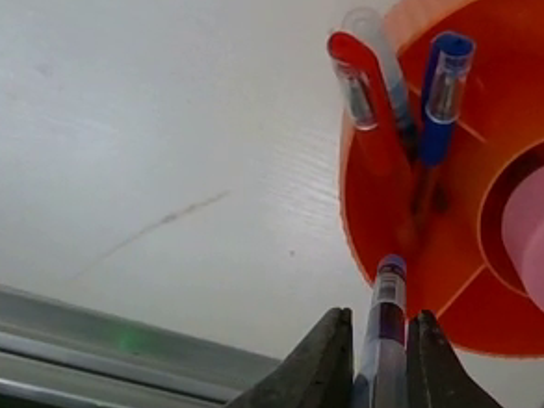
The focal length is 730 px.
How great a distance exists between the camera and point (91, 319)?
0.405m

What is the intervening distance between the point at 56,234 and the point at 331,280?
0.447 ft

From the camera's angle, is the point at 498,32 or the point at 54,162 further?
the point at 54,162

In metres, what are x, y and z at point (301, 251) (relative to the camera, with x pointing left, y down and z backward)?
(-0.016, 0.024, -0.372)

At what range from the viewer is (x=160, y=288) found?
38.9cm

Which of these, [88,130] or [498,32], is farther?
[88,130]

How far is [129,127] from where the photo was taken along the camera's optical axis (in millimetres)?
351

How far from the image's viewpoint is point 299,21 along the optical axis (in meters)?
0.322

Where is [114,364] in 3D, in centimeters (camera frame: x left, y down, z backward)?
(8.6, 9.0, -42.6)

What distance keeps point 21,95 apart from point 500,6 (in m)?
0.213

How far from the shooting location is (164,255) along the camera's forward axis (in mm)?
380

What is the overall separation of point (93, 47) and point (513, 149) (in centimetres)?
19.7

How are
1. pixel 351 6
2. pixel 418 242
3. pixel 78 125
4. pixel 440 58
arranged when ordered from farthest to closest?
pixel 78 125, pixel 351 6, pixel 418 242, pixel 440 58

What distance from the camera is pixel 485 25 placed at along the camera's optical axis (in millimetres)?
287

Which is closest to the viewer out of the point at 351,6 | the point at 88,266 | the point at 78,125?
the point at 351,6

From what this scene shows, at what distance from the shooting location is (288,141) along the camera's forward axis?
0.347 meters

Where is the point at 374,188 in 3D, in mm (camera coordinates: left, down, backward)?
(-37, -6, -264)

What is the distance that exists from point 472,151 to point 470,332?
79mm

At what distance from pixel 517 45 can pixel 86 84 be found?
7.44 inches

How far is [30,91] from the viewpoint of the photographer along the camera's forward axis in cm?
34.8

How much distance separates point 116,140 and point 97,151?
0.011 m

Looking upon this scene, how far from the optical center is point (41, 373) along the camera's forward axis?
426mm

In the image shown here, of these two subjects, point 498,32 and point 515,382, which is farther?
point 515,382
